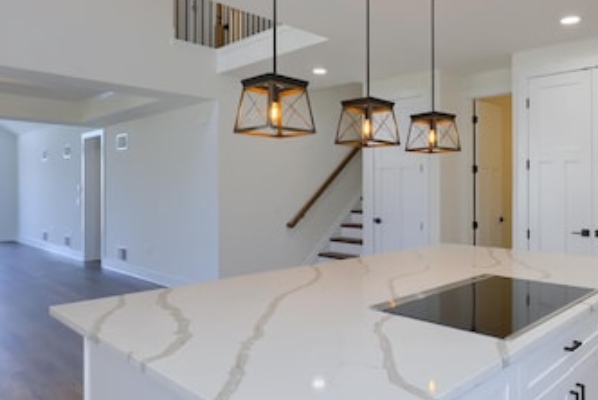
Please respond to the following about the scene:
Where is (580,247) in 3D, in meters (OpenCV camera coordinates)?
(2.46, 0.42, 3.90)

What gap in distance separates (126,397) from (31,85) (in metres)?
6.62

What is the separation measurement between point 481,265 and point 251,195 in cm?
392

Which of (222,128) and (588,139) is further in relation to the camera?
(222,128)

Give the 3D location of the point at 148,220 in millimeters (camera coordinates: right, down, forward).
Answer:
(-2008, 277, 7173)

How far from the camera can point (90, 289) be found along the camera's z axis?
22.3 ft

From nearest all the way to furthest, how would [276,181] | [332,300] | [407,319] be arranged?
[407,319] → [332,300] → [276,181]

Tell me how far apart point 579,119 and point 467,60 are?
1261 mm

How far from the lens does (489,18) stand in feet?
11.4

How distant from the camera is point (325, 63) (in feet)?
16.2

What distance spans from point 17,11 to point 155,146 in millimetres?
2703

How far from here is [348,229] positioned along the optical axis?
6927mm

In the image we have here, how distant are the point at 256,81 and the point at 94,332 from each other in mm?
1029

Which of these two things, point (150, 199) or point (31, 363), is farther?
point (150, 199)

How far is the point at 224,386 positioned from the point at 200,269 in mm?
5116

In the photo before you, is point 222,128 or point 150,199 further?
point 150,199

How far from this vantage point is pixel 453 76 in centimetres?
508

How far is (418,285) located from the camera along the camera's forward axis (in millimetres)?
2066

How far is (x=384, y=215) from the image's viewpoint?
5631 mm

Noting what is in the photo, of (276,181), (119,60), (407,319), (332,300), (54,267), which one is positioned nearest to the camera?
(407,319)

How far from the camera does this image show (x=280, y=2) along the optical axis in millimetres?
3394

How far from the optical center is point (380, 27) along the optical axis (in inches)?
148

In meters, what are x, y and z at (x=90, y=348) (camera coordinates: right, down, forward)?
(-0.67, 0.49, 1.76)
